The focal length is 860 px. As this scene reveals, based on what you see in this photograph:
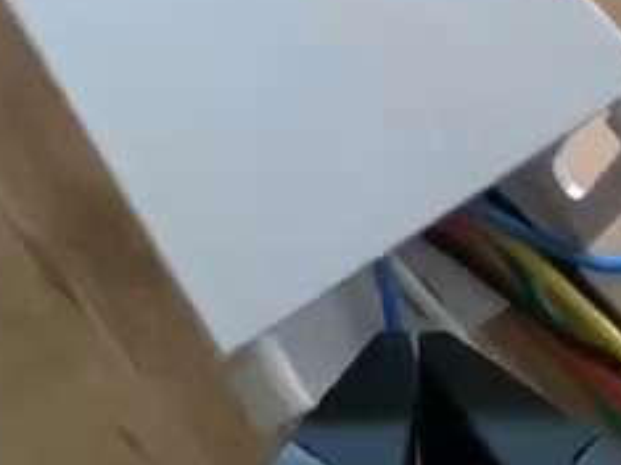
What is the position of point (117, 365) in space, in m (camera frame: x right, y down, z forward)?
(-0.029, 0.020, 0.130)

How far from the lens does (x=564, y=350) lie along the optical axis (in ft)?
0.409

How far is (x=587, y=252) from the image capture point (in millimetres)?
127

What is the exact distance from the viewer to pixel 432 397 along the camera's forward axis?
88 mm

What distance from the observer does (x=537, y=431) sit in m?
0.076

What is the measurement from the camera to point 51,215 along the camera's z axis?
5.42 inches

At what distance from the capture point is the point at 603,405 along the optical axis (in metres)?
0.122

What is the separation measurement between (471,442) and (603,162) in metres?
0.068

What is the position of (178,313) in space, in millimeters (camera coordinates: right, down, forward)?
(-20, 12, 132)

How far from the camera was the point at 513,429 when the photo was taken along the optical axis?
7.6 centimetres

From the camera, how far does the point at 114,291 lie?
13.3 centimetres

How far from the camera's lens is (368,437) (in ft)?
0.244

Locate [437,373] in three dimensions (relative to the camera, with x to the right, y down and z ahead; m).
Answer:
(0.013, 0.015, 0.090)

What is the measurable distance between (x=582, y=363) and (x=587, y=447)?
0.054 meters
